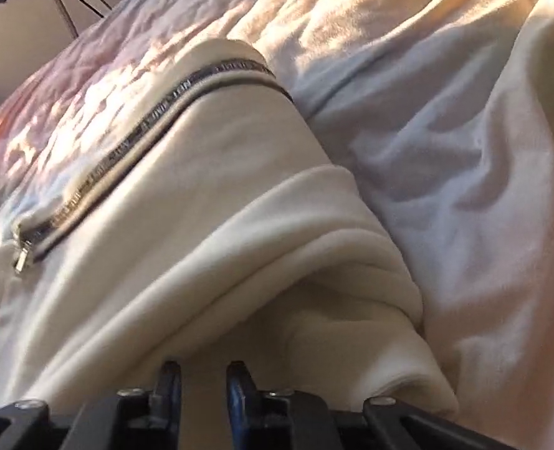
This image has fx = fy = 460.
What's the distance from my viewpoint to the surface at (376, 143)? 0.237 m
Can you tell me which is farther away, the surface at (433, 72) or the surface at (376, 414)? the surface at (433, 72)
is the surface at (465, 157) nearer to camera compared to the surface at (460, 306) no
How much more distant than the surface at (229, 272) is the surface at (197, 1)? 0.354 m
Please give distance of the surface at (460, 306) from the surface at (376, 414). 0.090 m
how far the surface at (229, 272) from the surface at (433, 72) 0.175 m
